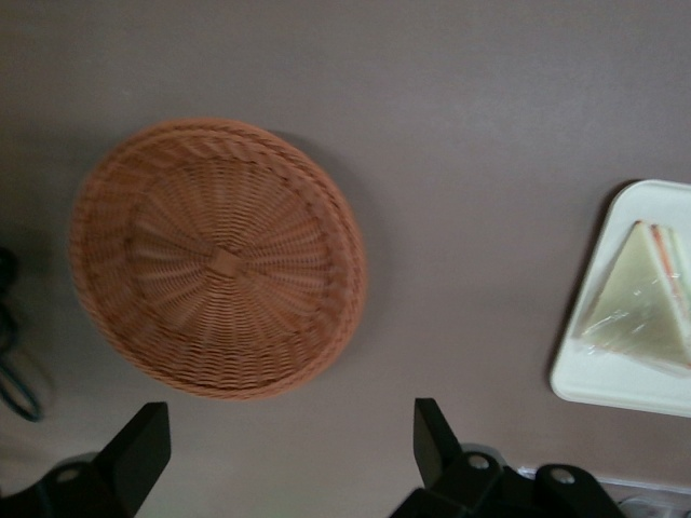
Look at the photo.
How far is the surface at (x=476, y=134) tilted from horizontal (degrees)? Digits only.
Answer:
0
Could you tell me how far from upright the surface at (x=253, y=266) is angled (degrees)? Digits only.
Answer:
89
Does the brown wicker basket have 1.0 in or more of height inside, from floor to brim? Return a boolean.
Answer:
true
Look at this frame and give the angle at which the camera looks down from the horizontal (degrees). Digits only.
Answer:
72
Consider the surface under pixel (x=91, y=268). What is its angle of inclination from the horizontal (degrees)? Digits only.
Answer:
58
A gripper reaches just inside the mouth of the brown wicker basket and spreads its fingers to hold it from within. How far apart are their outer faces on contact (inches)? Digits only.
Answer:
10.8
